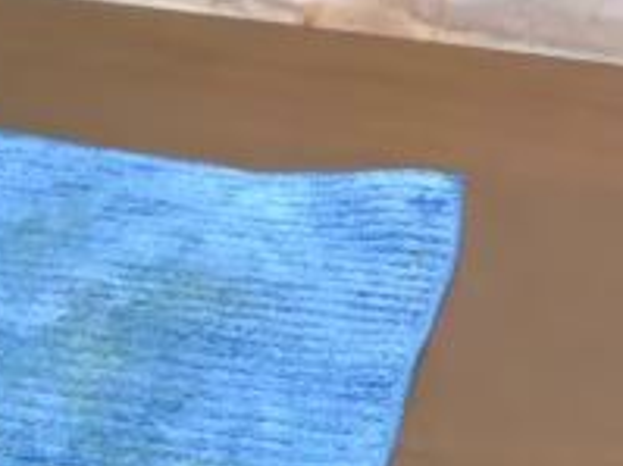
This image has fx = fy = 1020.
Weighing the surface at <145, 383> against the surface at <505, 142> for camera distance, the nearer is the surface at <145, 383>.
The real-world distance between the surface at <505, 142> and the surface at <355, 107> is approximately 8.3cm.
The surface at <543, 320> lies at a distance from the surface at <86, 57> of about 31.8cm.
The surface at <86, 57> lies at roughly 58.6cm from the camera.
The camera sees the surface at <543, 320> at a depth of 39.0cm.
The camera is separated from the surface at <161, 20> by 63.3cm.
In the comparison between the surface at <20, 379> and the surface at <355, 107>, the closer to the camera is the surface at <20, 379>.
